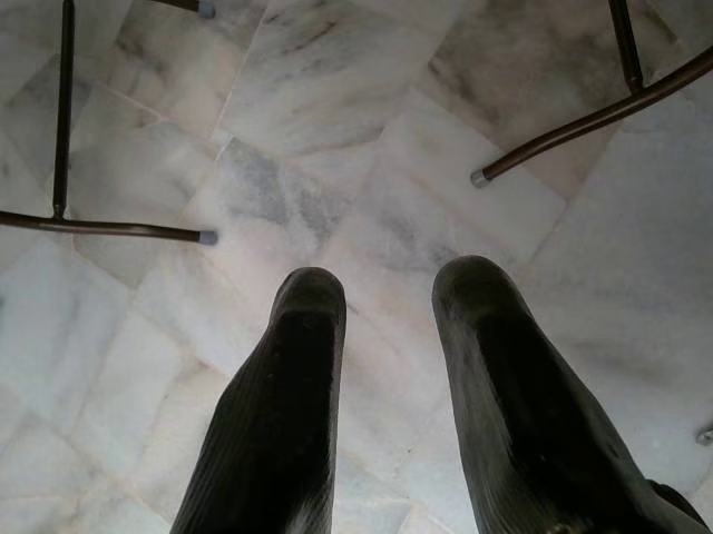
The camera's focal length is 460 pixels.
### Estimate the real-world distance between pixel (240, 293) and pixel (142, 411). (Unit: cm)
27.5 centimetres

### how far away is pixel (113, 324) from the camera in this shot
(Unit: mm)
850 millimetres

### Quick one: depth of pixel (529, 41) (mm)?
753 millimetres

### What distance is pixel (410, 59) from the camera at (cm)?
80.3 centimetres

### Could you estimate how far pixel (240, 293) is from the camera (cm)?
79.6 centimetres

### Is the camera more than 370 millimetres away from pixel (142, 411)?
yes

